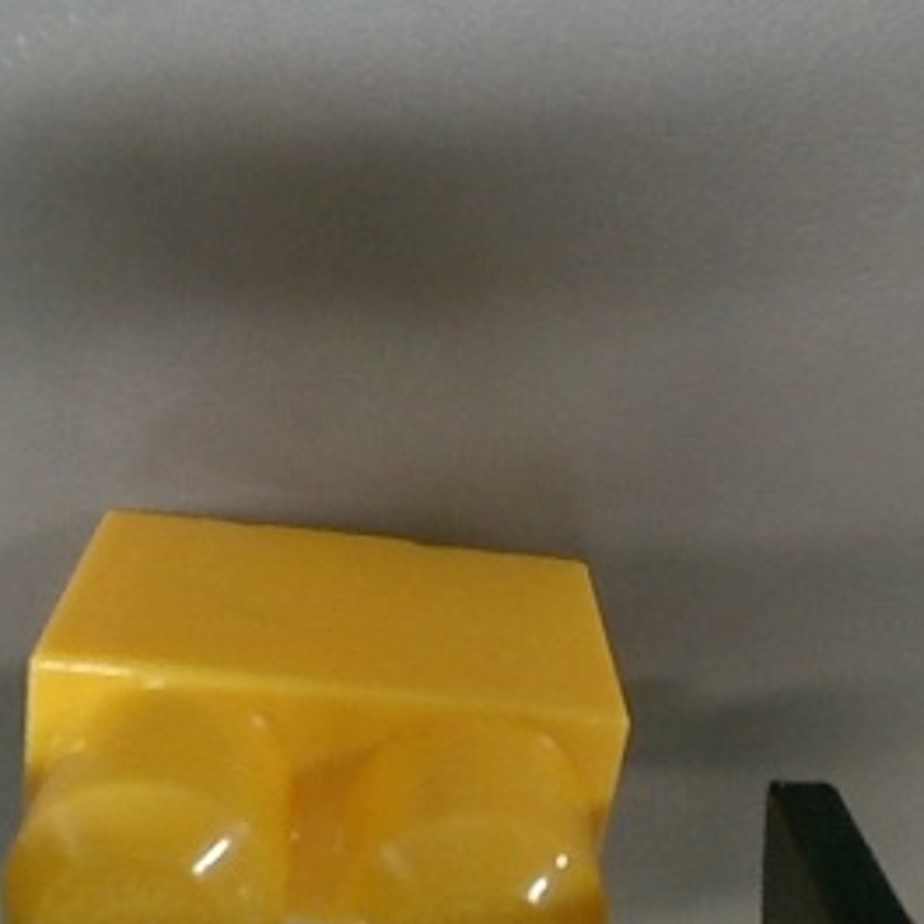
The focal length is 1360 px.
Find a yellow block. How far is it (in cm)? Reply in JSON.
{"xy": [355, 736], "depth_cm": 13.8}
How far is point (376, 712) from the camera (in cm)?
13.8
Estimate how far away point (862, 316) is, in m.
0.168
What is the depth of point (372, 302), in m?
0.165
